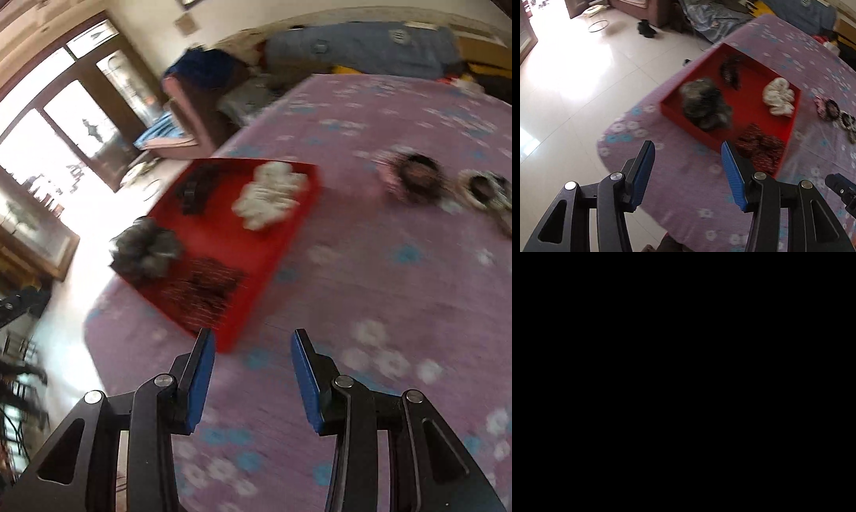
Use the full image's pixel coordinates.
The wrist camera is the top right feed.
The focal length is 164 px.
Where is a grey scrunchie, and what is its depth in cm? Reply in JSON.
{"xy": [706, 108], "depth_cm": 26.9}
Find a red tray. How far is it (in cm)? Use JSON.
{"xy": [746, 108], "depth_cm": 32.2}
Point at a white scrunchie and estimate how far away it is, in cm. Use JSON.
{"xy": [779, 98], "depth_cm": 31.0}
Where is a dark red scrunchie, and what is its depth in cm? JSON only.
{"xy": [762, 147], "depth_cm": 25.0}
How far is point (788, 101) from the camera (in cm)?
31.7
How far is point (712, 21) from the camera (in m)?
1.332
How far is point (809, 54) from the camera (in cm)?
48.5
